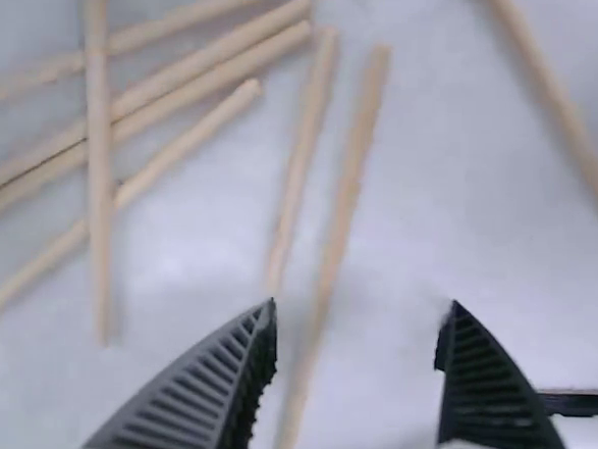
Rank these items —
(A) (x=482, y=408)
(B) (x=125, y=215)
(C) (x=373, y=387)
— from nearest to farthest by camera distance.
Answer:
(A) (x=482, y=408) → (B) (x=125, y=215) → (C) (x=373, y=387)

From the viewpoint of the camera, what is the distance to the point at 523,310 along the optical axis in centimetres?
16.1

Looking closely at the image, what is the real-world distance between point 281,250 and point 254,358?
0.167 ft

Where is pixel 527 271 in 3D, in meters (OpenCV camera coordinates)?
(0.077, 0.016, 0.155)

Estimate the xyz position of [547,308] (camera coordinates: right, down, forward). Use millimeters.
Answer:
(87, 29, 160)

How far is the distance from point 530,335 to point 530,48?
0.097 m

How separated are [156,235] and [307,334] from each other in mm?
63

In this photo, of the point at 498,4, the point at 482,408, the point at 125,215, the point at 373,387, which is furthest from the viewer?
the point at 373,387

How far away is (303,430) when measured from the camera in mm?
182

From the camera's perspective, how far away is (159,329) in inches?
6.48

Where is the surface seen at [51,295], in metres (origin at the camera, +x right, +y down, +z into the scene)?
(-0.086, 0.024, 0.160)

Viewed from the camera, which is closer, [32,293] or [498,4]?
[498,4]

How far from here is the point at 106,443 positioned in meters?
0.081

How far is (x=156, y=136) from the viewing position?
141mm

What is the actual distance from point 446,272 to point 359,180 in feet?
0.147

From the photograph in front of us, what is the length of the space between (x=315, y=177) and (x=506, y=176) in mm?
60

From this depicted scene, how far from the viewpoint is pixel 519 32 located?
0.130 meters

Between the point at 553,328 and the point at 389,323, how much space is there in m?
0.058

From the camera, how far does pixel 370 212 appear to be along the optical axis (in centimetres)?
14.9

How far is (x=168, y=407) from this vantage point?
9.0cm

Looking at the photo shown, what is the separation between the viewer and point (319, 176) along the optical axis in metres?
0.145

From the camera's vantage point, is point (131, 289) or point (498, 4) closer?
point (498, 4)

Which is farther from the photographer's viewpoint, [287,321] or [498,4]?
[287,321]
